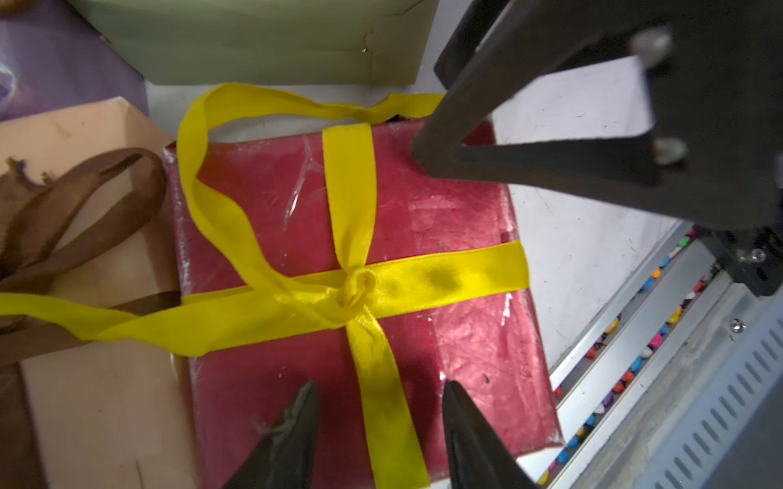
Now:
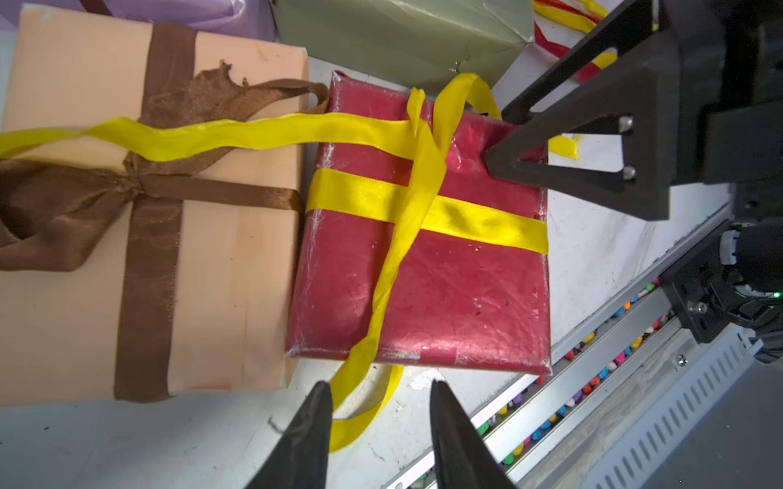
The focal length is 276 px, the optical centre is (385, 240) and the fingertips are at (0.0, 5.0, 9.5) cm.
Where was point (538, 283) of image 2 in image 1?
[524, 332]
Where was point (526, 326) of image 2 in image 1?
[517, 398]
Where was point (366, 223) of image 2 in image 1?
[261, 350]
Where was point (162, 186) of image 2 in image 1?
out of view
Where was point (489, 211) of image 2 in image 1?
[434, 259]
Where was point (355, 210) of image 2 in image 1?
[241, 338]
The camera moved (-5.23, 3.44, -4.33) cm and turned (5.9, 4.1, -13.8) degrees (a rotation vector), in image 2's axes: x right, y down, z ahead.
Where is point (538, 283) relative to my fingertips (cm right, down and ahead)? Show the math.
Match in image 1: (524, 332)
Lens distortion: small
Corrected for the turn = (524, 332) rotated by (-5.9, -4.1, 13.8) degrees = (477, 390)
Shift in y = 390 - 283 = 107 px
Pixels from centre = 390 - 240 = 150 px
Depth = (focal length * move down - pixels from centre * move ahead) / shift = (276 * 3.44 - 150 * (-4.33)) / 107 = (949.44 - (-649.5)) / 107 = 1598.94 / 107 = 14.9 cm
Right of the camera = (x - centre x) * depth / focal length = (538 - 385) * 14.9 / 276 = 8.3 cm
Down from the camera = (y - centre y) * depth / focal length = (283 - 240) * 14.9 / 276 = 2.3 cm
From the fingertips = (right, down, depth) - fingertips = (8.3, 2.3, 14.9) - (0.0, 5.0, 9.5) = (8.3, -2.7, 5.4) cm
Between the fingers? no
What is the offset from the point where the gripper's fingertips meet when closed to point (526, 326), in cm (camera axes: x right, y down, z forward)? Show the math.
Match in image 1: (517, 398)
Lens distortion: small
Corrected for the turn = (517, 398) rotated by (-5.9, -4.1, 13.8) degrees = (456, 460)
Shift in y = 460 - 326 = 134 px
Pixels from centre = 460 - 240 = 220 px
Depth = (focal length * move down - pixels from centre * move ahead) / shift = (276 * 3.44 - 220 * (-4.33)) / 134 = (949.44 - (-952.6)) / 134 = 1902.04 / 134 = 14.2 cm
Right of the camera ~ 7.3 cm
Down from the camera ~ 4.2 cm
From the fingertips = (right, down, depth) - fingertips = (7.3, 4.2, 14.2) - (0.0, 5.0, 9.5) = (7.3, -0.8, 4.7) cm
Between the fingers? no
